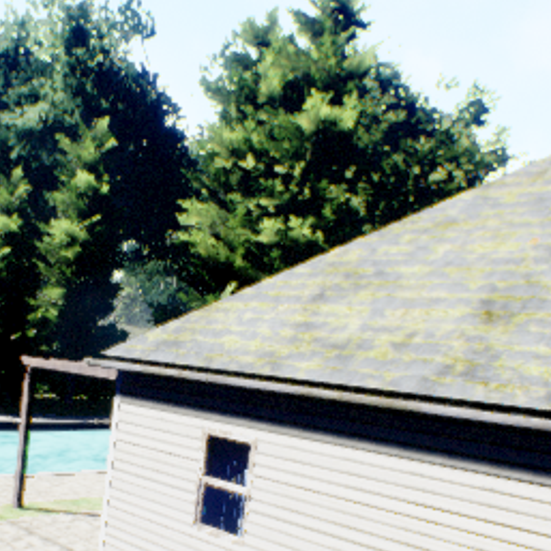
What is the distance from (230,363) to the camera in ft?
32.4

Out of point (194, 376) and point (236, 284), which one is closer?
point (194, 376)

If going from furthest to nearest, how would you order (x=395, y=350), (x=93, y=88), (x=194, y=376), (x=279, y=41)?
(x=93, y=88), (x=279, y=41), (x=194, y=376), (x=395, y=350)

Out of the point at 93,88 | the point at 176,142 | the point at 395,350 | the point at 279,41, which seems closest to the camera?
the point at 395,350

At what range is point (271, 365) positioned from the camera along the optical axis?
952 cm

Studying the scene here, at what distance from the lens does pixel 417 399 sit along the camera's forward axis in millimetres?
8158

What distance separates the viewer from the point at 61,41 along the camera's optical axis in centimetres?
4604

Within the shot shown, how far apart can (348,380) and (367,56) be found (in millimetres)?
34368

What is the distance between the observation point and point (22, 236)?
119 ft

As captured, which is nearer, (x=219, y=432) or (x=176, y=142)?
(x=219, y=432)

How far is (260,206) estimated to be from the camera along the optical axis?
135 feet

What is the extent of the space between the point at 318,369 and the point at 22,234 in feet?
101

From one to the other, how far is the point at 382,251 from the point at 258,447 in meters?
3.90

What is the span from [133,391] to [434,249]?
5.14 metres

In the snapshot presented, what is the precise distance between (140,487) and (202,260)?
106 feet

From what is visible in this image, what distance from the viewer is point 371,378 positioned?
28.2ft

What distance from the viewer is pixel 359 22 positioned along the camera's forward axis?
42446 mm

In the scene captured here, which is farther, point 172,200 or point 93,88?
point 172,200

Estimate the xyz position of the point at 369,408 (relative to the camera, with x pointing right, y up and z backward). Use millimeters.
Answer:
(1132, -1672, -8677)

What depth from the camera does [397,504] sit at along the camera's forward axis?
8218mm

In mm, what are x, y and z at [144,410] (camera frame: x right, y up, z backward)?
(-2145, -2215, -10965)

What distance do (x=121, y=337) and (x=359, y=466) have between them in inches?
1298

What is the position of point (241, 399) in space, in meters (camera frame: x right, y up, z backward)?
(-0.50, -1.80, -9.85)
